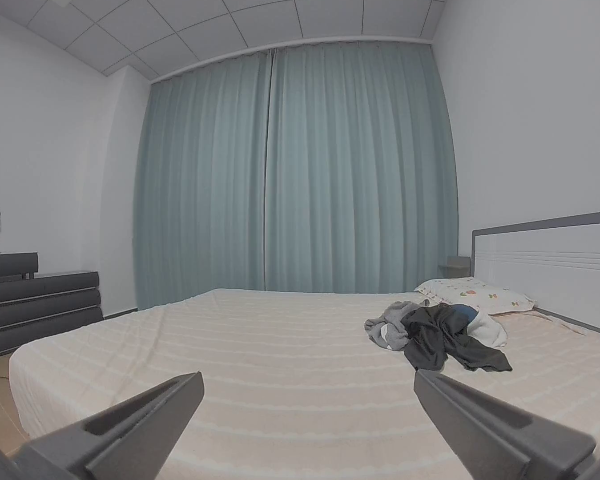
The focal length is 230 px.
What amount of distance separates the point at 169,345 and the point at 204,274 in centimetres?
156.7

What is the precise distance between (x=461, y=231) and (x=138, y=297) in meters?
3.37

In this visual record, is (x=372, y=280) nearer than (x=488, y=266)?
No

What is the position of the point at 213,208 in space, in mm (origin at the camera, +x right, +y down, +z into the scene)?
(-814, -302, 2117)

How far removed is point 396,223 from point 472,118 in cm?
104.5

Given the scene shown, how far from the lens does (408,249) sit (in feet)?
5.93

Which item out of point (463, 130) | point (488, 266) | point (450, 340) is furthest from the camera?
point (463, 130)

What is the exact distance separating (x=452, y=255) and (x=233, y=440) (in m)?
2.08

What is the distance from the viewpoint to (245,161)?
208.0 centimetres

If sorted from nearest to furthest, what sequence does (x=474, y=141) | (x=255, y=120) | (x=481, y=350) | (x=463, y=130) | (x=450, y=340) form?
(x=481, y=350) → (x=450, y=340) → (x=474, y=141) → (x=463, y=130) → (x=255, y=120)

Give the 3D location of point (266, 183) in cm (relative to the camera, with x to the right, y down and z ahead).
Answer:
(-30.1, -50.8, 202.9)

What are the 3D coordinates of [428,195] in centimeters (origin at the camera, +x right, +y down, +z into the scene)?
(108.7, -39.5, 179.9)

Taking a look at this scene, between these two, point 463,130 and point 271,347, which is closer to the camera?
point 271,347

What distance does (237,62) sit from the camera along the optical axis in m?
2.20

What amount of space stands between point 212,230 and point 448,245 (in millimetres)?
2141

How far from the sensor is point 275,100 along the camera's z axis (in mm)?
2074

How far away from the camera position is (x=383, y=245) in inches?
72.19

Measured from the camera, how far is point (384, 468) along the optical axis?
213 mm

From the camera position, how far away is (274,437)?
0.955 ft

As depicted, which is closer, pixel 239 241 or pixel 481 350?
pixel 481 350

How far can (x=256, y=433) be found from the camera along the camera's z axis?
298mm

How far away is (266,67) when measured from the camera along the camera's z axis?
6.980ft

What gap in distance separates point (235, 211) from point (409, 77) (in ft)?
6.95
